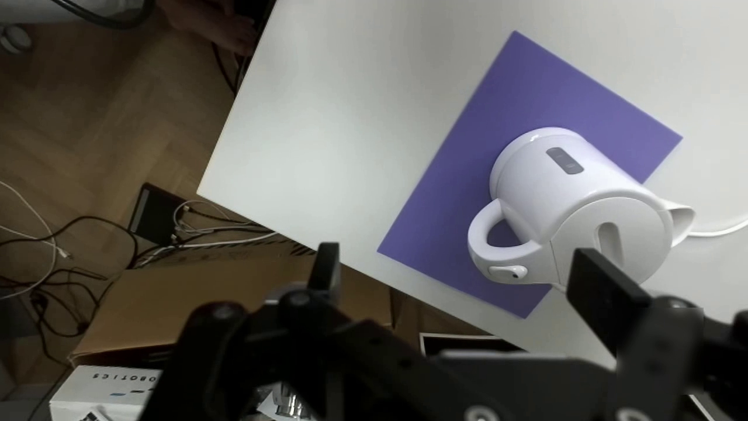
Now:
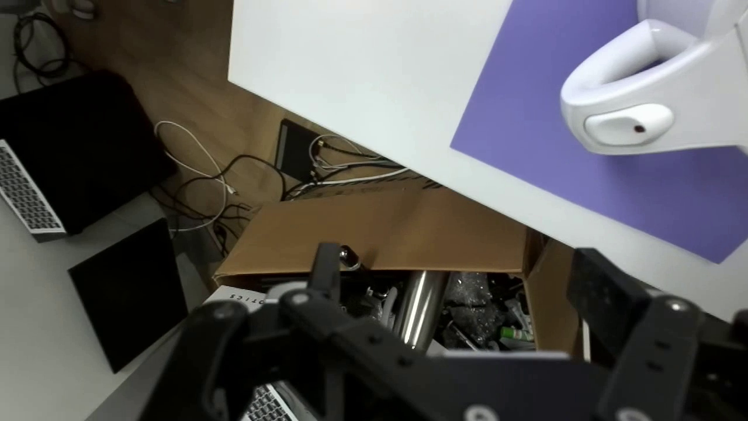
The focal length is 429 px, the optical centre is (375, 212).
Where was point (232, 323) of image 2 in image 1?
on the gripper
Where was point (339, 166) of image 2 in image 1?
[203, 231]
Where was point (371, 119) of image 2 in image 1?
[321, 231]
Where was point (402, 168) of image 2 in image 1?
[270, 233]
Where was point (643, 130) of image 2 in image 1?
[516, 276]
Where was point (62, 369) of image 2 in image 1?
out of view
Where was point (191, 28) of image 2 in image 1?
[36, 81]
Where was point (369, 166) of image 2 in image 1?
[236, 230]
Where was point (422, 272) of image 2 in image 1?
hidden
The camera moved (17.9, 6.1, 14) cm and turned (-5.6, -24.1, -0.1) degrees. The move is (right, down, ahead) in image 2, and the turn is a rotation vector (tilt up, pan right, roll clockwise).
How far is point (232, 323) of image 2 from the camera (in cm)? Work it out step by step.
In image 1: it moves with the camera, so can't triangulate
Depth by eye ≈ 10.3 cm
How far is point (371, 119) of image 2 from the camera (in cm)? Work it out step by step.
In image 1: (321, 231)
Lens distortion: small
Without the rotation = (321, 231) rotated by (5.6, 24.1, 0.1) degrees = (506, 188)
Shift in x = 506 - 371 = 135 px
Pixels from centre = 506 - 375 = 131 px
Depth = (focal length * move right - pixels from centre * move ahead) / shift = (429 * 17.9 - 131 * 14) / 135 = (7679.1 - 1834) / 135 = 5845.1 / 135 = 43.3 cm
